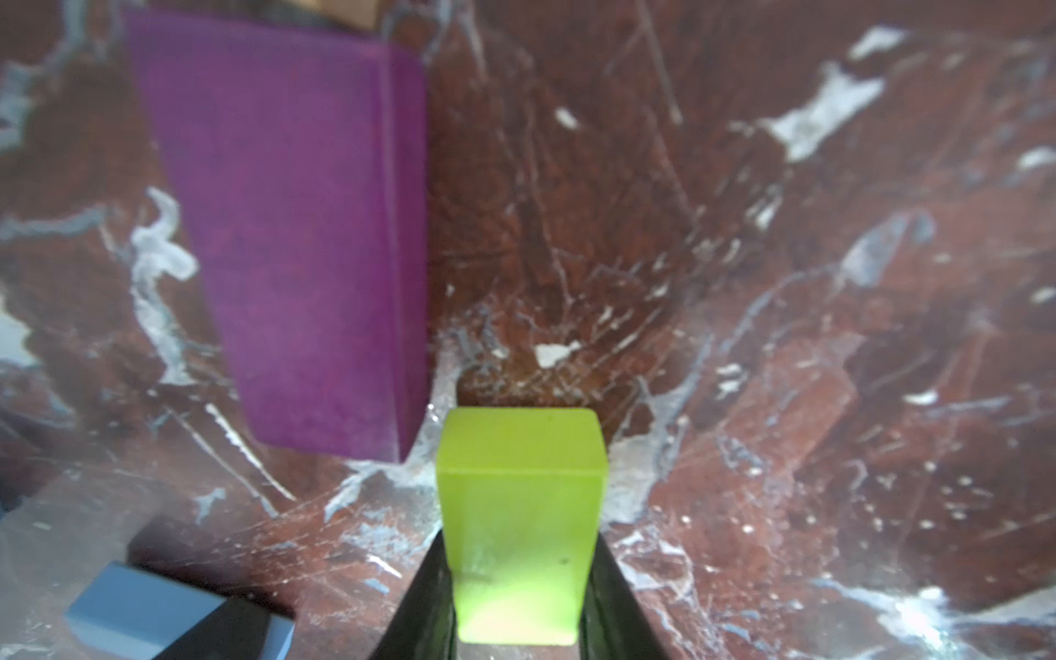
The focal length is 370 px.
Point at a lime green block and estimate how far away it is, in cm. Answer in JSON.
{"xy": [522, 466], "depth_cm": 6.2}
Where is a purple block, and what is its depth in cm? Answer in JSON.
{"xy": [287, 115], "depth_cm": 4.1}
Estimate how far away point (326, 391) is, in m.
0.06
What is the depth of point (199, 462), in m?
0.10
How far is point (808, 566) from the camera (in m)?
0.09
